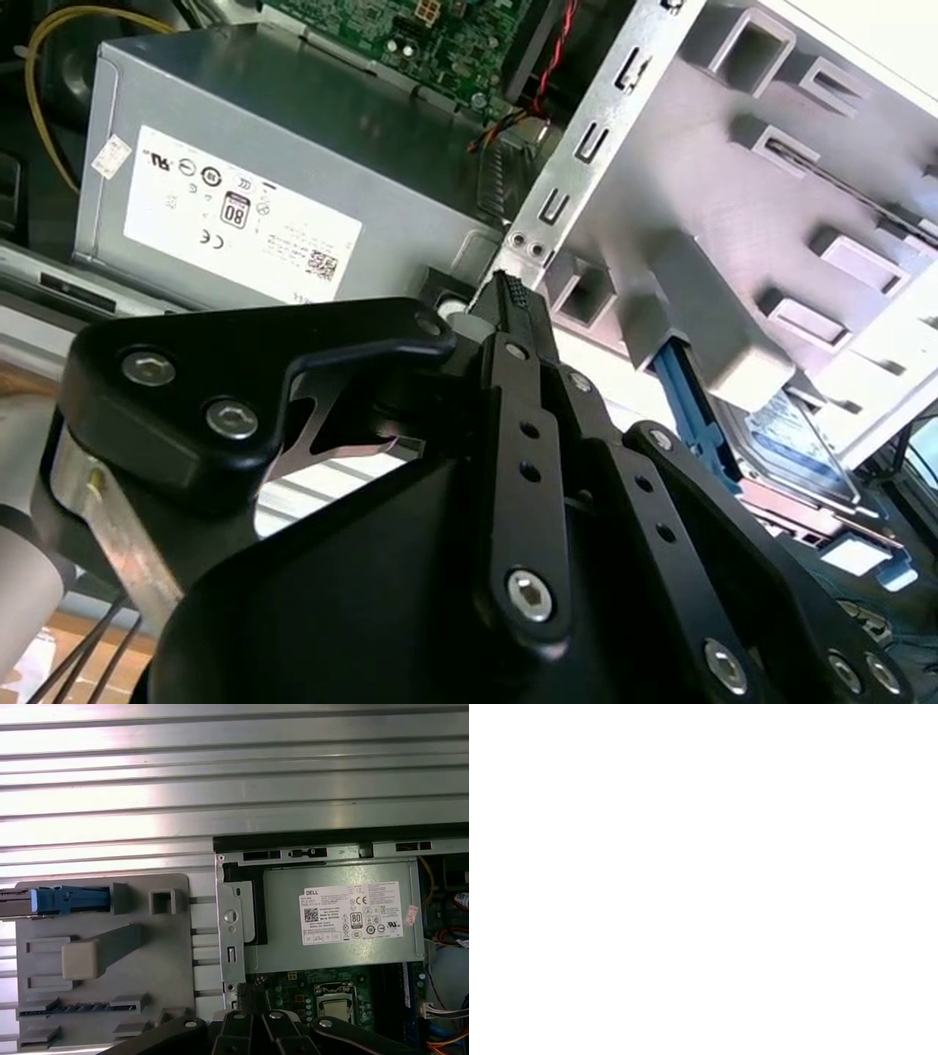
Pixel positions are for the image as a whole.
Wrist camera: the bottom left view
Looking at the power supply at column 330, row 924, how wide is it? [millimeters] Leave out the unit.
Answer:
77
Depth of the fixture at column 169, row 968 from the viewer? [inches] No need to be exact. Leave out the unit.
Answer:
14
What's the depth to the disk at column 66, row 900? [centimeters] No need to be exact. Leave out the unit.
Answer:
24
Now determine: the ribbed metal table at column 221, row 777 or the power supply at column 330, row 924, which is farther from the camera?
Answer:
ribbed metal table
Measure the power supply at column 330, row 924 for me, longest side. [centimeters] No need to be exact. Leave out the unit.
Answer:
11
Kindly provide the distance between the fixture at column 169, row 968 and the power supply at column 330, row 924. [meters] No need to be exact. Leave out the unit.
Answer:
0.23
